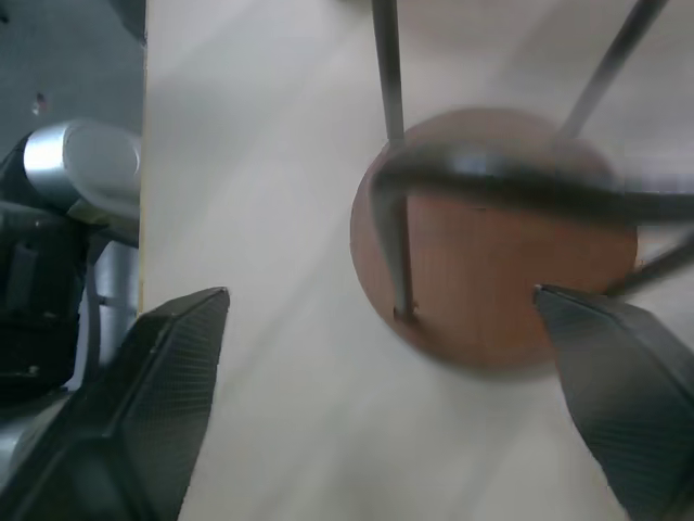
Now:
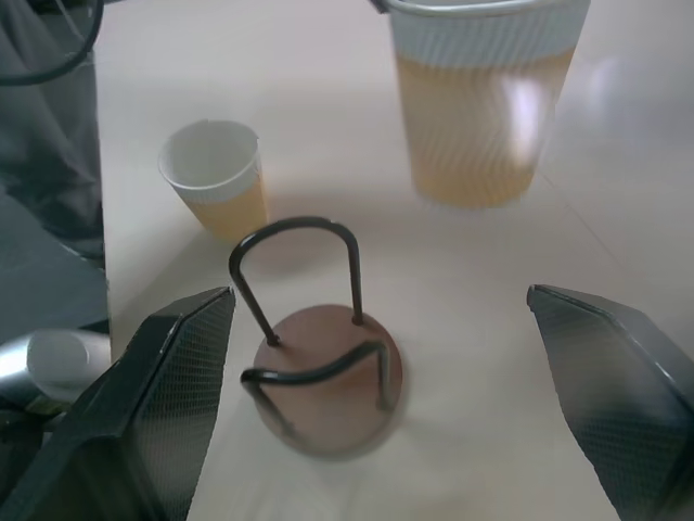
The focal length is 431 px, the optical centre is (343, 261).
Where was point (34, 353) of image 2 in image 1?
[71, 147]
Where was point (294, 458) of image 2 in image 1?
[408, 357]
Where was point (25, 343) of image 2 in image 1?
[61, 133]
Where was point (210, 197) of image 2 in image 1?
out of view
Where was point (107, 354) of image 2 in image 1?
[162, 164]
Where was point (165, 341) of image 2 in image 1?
on the gripper
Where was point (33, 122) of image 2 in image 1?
out of view
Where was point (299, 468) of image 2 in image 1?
[415, 374]
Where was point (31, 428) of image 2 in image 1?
[72, 236]
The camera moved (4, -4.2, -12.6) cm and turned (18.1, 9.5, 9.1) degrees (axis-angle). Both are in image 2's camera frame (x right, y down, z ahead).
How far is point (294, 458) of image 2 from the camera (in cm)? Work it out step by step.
In image 1: (408, 357)
Lens distortion: small
Corrected for the turn = (408, 357) rotated by (-18.1, -9.5, -9.1) degrees = (367, 506)
Parallax in x = 367 - 294 = 73 px
Pixels from centre = 367 - 343 = 24 px
Depth = (focal length * move right - pixels from centre * move ahead) / parallax = (431 * 4 - 24 * (-12.6)) / 73 = (1724 - (-302.4)) / 73 = 2026.4 / 73 = 27.8 cm
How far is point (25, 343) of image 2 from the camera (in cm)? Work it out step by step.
In image 1: (61, 133)
Lens distortion: small
Corrected for the turn = (61, 133) rotated by (-18.1, -9.5, -9.1) degrees = (-52, 321)
Parallax in x = -52 - 25 = -77 px
Pixels from centre = -52 - 343 = -395 px
Depth = (focal length * move right - pixels from centre * move ahead) / parallax = (431 * 4 - (-395) * (-12.6)) / (-77) = (1724 - 4977) / (-77) = -3253 / (-77) = 42.2 cm
